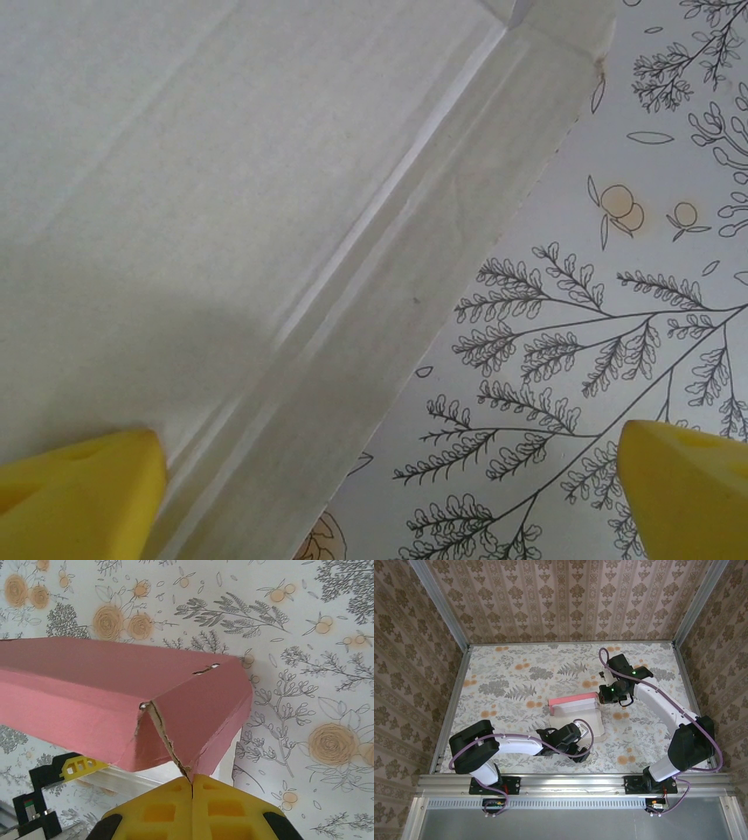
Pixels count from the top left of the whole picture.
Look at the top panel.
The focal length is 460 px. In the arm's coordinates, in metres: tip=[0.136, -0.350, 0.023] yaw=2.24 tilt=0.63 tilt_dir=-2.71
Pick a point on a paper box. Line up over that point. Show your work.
Paper box: at (177, 210)
Where the gripper would land: (378, 438)
Gap right in the picture ≈ -0.046 m
Gap up in the picture ≈ 0.052 m
Picture right, in the arm's axes = (cos(yaw), sin(yaw)) = (cos(2.24), sin(2.24)) = (-0.620, 0.784)
Picture up, in the arm's axes = (-sin(yaw), cos(yaw)) = (-0.784, -0.620)
Move = gap right * picture right + gap up * picture up = -0.046 * (-0.620, 0.784) + 0.052 * (-0.784, -0.620) = (-0.012, -0.068) m
Goal = tip + move = (0.136, -0.350) + (-0.012, -0.068) = (0.124, -0.418) m
Length of the move = sqrt((-0.012)^2 + (-0.068)^2) = 0.069 m
Lined up already (within 0.02 m)? 0.069 >= 0.02, so no
